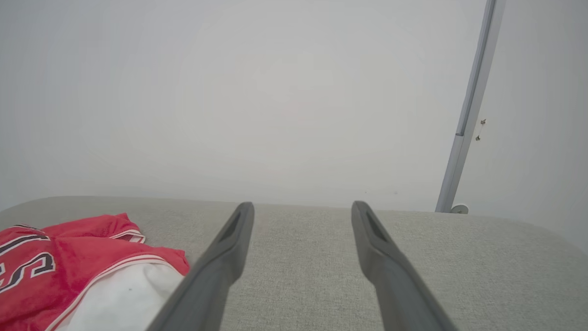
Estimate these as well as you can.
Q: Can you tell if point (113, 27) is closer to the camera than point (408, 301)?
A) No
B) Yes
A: A) No
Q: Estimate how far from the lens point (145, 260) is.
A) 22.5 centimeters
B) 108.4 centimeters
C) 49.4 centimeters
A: A) 22.5 centimeters
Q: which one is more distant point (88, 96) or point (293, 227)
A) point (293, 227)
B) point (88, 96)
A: B) point (88, 96)
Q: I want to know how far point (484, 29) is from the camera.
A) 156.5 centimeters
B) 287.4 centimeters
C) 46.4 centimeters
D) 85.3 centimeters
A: C) 46.4 centimeters
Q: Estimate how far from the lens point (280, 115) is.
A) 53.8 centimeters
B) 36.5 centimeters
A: A) 53.8 centimeters
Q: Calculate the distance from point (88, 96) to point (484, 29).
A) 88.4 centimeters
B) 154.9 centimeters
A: A) 88.4 centimeters
